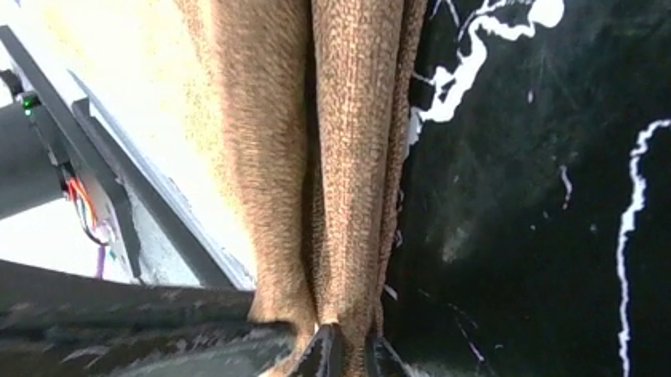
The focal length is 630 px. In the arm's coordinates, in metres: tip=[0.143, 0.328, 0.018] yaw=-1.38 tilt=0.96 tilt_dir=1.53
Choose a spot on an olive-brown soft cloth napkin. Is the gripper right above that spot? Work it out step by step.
Olive-brown soft cloth napkin: at (253, 3)
Where the gripper would land: (350, 347)
Error right in the picture ≈ -0.014 m
Error up in the picture ≈ 0.077 m
Picture right, in the arm's axes = (cos(yaw), sin(yaw)) = (cos(-1.38), sin(-1.38)) = (0.190, -0.982)
Picture up, in the arm's axes = (-sin(yaw), cos(yaw)) = (0.982, 0.190)
Move = error right × picture right + error up × picture up = -0.014 × (0.190, -0.982) + 0.077 × (0.982, 0.190) = (0.073, 0.028) m
Goal = tip + move = (0.143, 0.328) + (0.073, 0.028) = (0.216, 0.356) m
Distance to move = √(0.073² + 0.028²) = 0.078 m
Lined up (within 0.02 m)? 0.078 ≥ 0.02, so no
